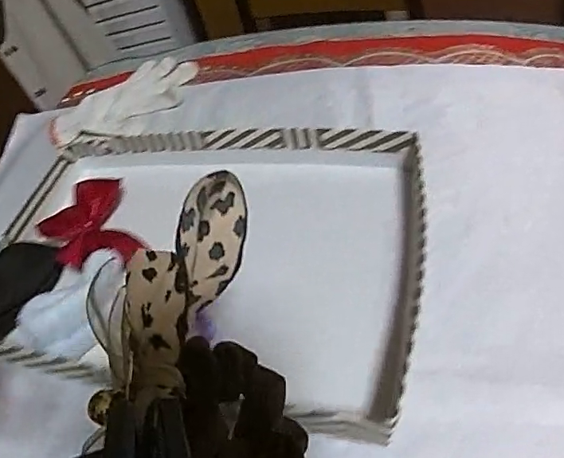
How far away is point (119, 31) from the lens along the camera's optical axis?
43.82 inches

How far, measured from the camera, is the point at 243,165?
42.2cm

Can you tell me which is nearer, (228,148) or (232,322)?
(232,322)

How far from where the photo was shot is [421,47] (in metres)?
0.533

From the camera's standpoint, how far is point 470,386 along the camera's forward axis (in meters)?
0.260

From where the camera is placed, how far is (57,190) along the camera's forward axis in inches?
16.98

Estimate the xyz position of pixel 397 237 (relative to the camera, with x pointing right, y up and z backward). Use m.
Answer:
(0.082, -0.004, -0.341)

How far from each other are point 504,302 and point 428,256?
0.206ft

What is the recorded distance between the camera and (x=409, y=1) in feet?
2.959

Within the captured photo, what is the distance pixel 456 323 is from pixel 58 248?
30.5 centimetres

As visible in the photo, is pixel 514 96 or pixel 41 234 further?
pixel 514 96

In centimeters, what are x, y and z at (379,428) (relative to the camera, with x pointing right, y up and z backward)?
(5.3, -9.5, -22.5)

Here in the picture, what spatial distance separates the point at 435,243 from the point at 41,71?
0.964 meters

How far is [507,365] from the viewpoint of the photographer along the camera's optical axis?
10.45 inches

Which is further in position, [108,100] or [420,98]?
[108,100]

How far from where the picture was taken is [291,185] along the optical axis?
39.6 centimetres

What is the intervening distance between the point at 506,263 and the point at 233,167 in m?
0.238

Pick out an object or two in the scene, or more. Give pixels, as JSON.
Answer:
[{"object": "leopard-print bow scrunchie", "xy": [196, 254]}]
